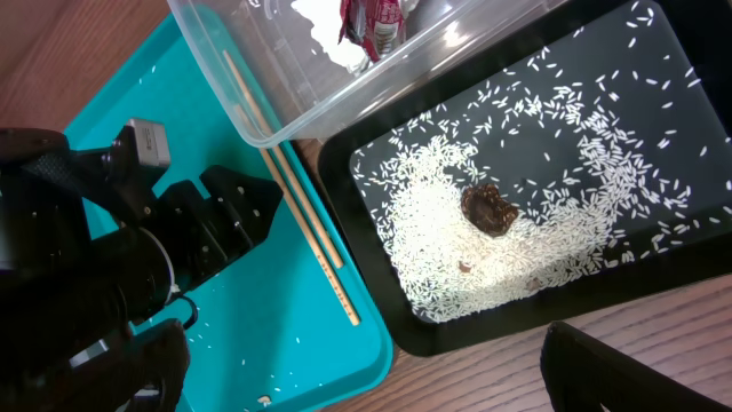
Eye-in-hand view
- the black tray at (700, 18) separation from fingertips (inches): 11.4
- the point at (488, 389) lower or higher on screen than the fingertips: lower
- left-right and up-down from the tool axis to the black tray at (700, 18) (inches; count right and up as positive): 8.2, 3.2
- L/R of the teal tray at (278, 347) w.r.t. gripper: left
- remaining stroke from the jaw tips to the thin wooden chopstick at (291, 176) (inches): 10.0
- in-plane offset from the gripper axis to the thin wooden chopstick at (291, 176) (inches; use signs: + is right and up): -2.7, -1.9
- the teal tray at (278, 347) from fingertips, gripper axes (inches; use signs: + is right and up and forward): -3.5, -8.6, 8.3
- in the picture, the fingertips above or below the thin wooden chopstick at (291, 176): below
